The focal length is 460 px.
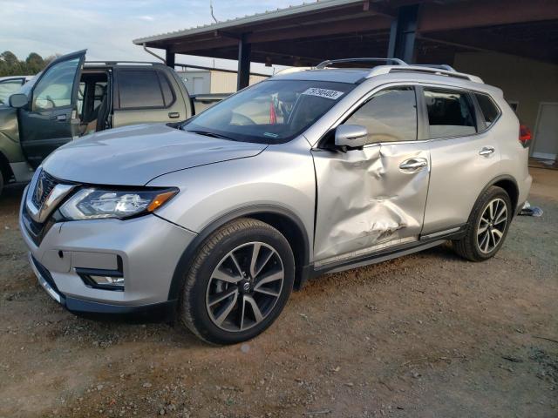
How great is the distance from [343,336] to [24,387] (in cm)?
192

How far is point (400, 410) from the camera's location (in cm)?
241

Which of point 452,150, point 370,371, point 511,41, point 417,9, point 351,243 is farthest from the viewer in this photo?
point 511,41

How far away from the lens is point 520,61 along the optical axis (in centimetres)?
1590

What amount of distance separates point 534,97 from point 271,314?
16.2m

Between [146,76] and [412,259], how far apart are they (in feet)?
13.8

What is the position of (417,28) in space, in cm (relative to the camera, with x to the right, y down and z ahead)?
(289, -379, 953)

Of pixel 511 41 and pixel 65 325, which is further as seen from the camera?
pixel 511 41

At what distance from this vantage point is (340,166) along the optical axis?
3143 millimetres

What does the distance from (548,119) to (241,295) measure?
641 inches

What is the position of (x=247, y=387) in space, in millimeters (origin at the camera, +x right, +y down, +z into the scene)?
(-177, 991, 2529)

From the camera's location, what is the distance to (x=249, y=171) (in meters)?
2.75

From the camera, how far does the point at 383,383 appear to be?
2631mm

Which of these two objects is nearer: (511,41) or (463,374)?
(463,374)

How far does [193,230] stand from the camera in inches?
99.3

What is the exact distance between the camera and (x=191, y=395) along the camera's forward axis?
2424 millimetres

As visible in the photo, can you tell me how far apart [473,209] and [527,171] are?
3.52 feet

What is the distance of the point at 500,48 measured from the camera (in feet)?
39.8

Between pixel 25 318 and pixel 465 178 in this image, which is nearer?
pixel 25 318

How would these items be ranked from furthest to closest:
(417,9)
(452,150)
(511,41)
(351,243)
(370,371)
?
1. (511,41)
2. (417,9)
3. (452,150)
4. (351,243)
5. (370,371)

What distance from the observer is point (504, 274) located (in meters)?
4.46

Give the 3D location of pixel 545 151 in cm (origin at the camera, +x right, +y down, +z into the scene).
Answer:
(927, -202, 1584)

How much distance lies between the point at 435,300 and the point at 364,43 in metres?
13.4
